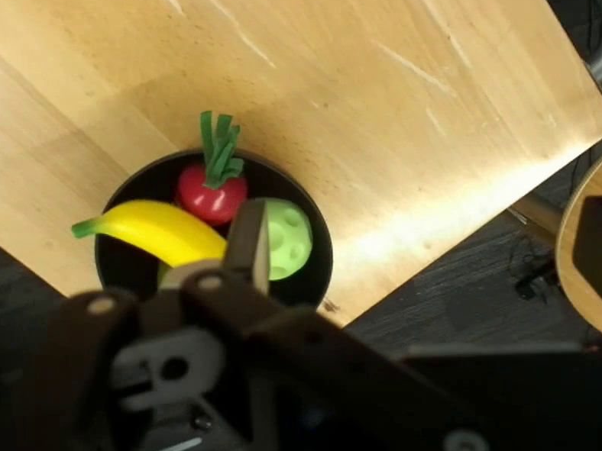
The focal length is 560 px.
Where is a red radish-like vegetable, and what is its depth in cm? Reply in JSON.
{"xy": [209, 193], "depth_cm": 38.7}
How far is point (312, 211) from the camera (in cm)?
40.8
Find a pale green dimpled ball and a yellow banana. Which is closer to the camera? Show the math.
Pale green dimpled ball: pixel (288, 223), depth: about 41.0 cm
Yellow banana: pixel (148, 223), depth: about 36.6 cm
Compare the depths: 36.6 < 41.0
Closer to the camera: yellow banana
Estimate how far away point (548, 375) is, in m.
0.088
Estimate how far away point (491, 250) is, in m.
1.519
